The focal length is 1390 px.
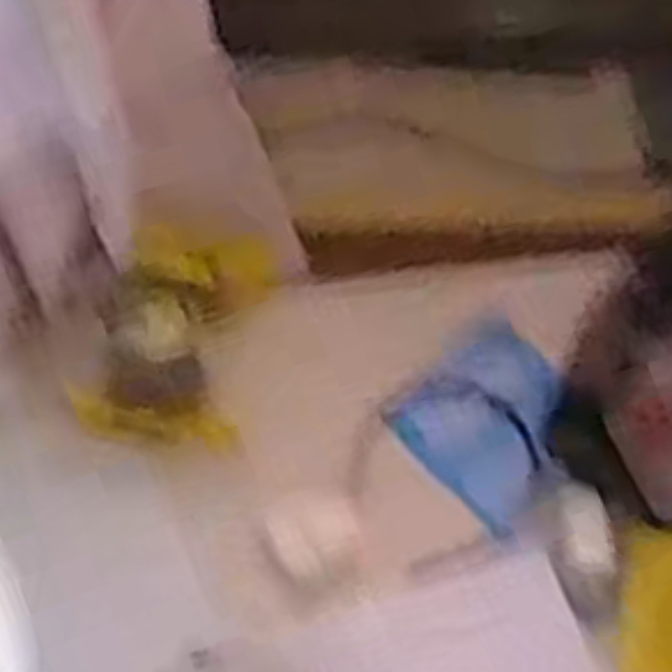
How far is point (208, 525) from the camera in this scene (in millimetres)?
975

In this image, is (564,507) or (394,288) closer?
(564,507)

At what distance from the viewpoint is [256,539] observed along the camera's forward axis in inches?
38.38

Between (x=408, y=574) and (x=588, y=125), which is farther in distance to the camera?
(x=588, y=125)

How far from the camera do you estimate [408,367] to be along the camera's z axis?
1048 millimetres

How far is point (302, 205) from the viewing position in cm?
105.5

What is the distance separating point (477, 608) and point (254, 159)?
36.6 cm

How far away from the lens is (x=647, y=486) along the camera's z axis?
0.942 metres

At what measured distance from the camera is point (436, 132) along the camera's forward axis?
1032mm

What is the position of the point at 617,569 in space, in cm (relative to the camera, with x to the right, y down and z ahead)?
(19.3, 16.0, 94.8)

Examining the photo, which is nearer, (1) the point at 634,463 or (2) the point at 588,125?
(1) the point at 634,463

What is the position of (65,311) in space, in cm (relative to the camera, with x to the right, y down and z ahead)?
(-19.4, -1.7, 99.8)

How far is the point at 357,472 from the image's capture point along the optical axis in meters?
1.012

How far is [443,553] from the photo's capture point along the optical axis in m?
0.969

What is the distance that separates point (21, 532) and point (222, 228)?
0.864 ft

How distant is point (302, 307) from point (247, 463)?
0.128 m

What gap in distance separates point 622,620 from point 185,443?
1.087 feet

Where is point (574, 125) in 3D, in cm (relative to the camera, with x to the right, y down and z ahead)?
(19.5, -17.2, 113.9)

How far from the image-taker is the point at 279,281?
1052 mm

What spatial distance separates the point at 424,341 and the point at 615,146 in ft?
0.762

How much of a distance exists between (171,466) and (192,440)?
2.4 centimetres
